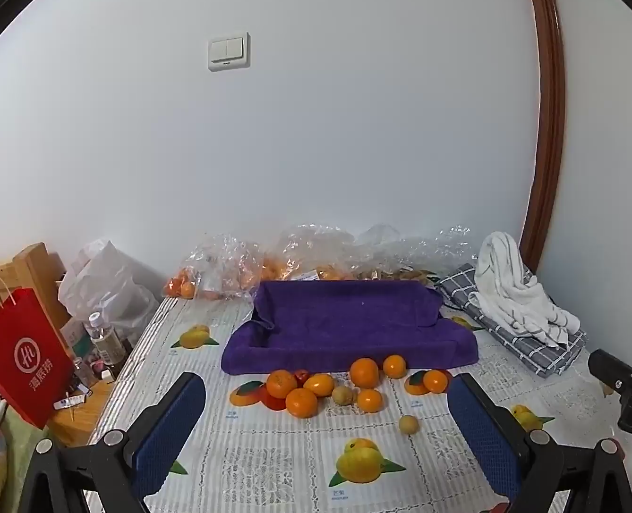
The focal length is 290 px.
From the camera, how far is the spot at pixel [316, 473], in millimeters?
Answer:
250 millimeters
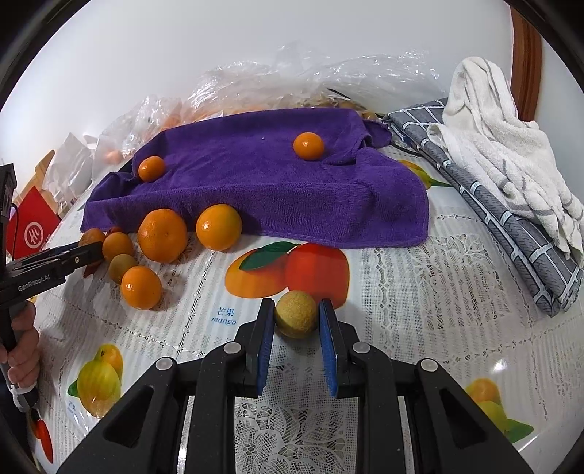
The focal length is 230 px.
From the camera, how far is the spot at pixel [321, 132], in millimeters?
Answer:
276 millimeters
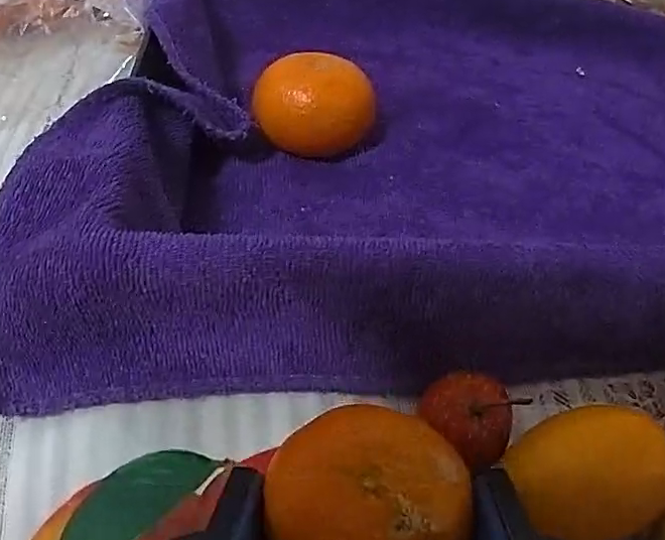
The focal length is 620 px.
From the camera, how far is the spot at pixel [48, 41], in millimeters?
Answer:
262 millimeters
